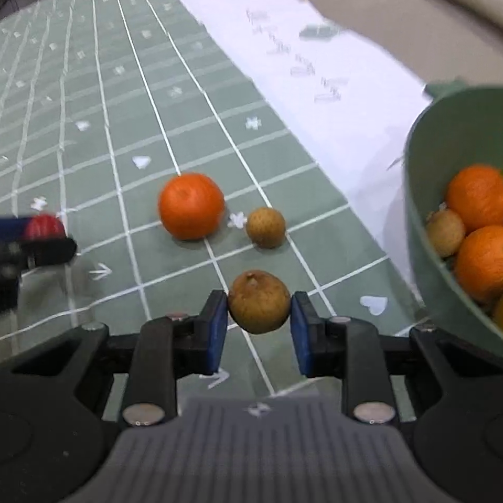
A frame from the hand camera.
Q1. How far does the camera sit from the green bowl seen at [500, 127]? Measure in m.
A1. Roughly 0.219 m from the viewpoint.

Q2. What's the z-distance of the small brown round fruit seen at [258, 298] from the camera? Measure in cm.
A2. I'd estimate 13.3 cm.

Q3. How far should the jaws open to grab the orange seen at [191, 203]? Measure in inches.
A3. Roughly 1.6 in.

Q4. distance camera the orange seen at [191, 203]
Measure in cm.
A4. Somewhere near 23.4 cm.

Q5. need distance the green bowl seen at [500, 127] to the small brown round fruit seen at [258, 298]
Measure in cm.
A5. Estimated: 19.8 cm.

